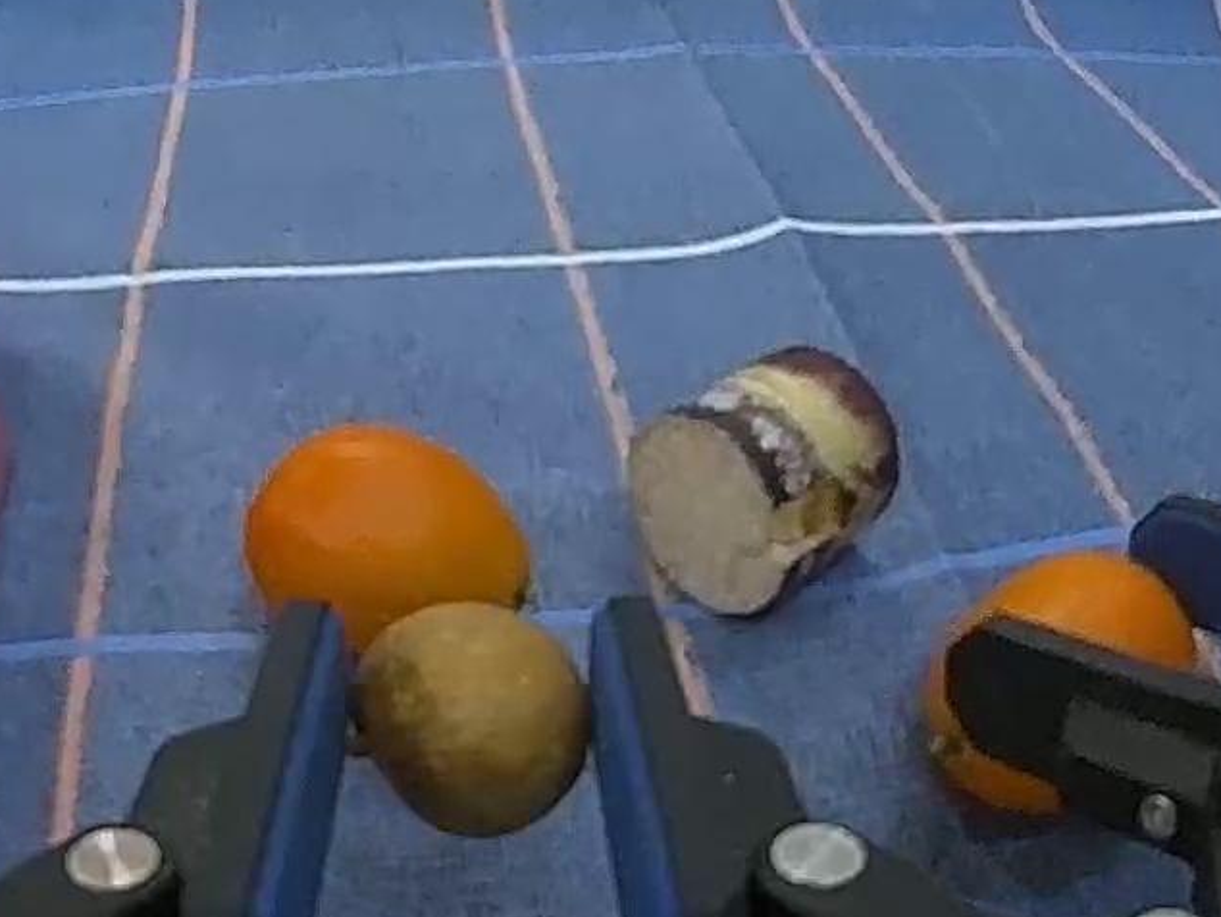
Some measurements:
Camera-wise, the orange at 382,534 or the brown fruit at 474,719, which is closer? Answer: the brown fruit
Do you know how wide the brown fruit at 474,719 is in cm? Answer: 2.6 centimetres
